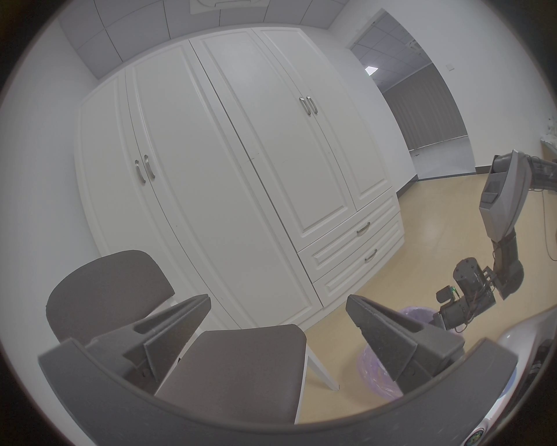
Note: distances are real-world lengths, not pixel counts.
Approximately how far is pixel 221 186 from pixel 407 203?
6.354 feet

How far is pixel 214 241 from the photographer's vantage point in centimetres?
55.5

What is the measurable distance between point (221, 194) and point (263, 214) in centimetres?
18.5

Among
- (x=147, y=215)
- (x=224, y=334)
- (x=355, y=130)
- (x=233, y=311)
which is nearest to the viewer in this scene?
(x=224, y=334)

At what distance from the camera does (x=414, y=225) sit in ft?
3.345

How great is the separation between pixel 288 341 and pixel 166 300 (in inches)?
15.64

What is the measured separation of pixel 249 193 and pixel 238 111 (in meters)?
0.367

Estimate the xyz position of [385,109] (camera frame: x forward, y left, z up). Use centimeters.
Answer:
(156.7, -158.3, 168.2)

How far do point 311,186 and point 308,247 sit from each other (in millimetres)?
279

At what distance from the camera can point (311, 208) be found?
665mm

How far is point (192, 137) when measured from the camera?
500 millimetres

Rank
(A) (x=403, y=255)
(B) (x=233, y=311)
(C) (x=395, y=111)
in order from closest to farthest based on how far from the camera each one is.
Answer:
(B) (x=233, y=311) < (A) (x=403, y=255) < (C) (x=395, y=111)

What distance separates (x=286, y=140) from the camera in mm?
612

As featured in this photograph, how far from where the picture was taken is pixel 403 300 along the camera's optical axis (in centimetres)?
56.0

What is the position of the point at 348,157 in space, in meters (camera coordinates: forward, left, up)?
(0.714, -0.372, 0.353)

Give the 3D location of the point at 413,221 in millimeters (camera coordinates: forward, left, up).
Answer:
(1068, -1223, 21)

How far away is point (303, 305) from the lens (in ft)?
2.255

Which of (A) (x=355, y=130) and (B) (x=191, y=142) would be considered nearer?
(B) (x=191, y=142)

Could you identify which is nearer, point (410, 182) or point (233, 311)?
point (233, 311)

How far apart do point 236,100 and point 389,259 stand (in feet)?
4.188

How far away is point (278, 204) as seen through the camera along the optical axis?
0.619 meters

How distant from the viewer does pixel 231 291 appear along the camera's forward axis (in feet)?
1.918

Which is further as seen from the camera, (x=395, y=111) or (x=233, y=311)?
(x=395, y=111)
